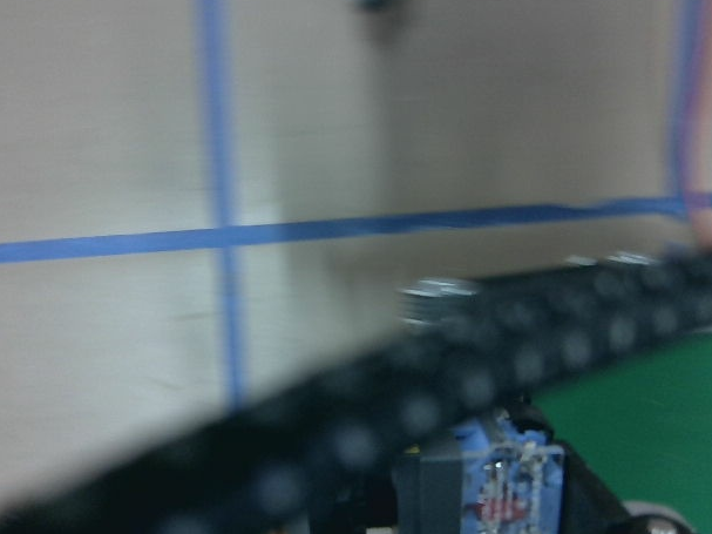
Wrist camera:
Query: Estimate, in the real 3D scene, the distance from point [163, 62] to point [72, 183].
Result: about 7.5cm
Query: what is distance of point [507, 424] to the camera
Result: about 14.6cm
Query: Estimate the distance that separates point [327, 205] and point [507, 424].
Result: about 16.2cm
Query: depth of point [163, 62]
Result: about 26.3cm
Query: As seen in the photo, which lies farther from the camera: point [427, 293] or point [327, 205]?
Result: point [327, 205]
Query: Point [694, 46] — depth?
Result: about 27.7cm
